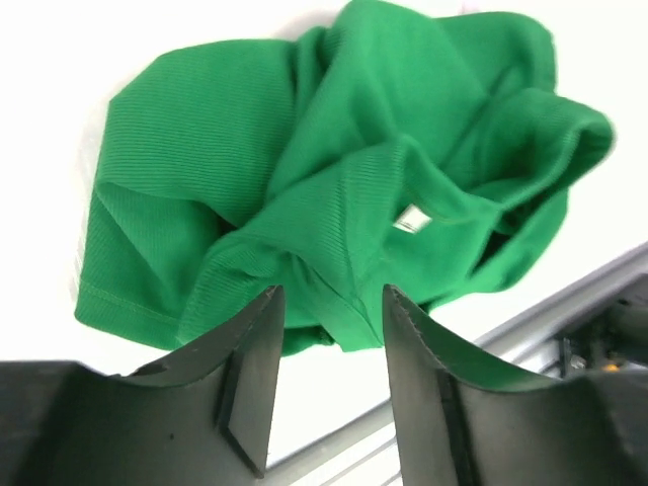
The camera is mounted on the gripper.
the fabric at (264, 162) distance (gripper tips) (centimeters): 7
